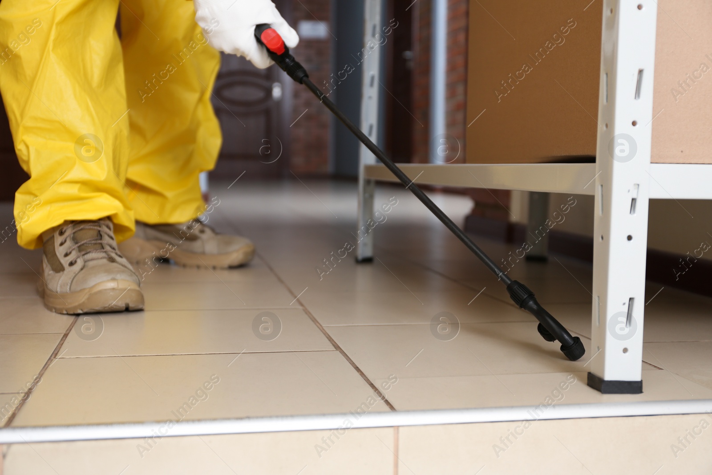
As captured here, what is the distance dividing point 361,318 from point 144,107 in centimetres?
77

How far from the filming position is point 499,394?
0.67 meters

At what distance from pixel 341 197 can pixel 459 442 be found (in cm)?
364

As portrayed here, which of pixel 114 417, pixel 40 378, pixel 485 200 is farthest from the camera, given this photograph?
pixel 485 200

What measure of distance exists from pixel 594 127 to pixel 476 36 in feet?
1.64

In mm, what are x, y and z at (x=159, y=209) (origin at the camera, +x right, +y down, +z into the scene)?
(-446, -64, 1496)

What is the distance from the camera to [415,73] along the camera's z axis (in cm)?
576

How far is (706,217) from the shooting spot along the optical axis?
125 cm

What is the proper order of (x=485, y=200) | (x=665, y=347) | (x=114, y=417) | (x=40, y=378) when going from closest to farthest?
(x=114, y=417) < (x=40, y=378) < (x=665, y=347) < (x=485, y=200)

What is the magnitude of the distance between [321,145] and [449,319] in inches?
289

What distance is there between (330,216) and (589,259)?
57.9 inches

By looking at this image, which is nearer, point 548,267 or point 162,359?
point 162,359

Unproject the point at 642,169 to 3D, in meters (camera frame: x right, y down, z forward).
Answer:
(0.29, -0.07, 0.66)

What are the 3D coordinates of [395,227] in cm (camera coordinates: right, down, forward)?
(15, -4, 245)

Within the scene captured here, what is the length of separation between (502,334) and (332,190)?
418 centimetres

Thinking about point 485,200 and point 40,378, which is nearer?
point 40,378

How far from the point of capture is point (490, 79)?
1.14 metres

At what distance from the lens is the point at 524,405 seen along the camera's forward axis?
63 centimetres

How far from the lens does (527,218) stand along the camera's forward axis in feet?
6.21

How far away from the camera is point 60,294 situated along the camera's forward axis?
100cm

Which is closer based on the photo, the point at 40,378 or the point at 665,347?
the point at 40,378

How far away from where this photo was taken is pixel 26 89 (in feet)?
3.30

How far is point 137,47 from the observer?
144 centimetres
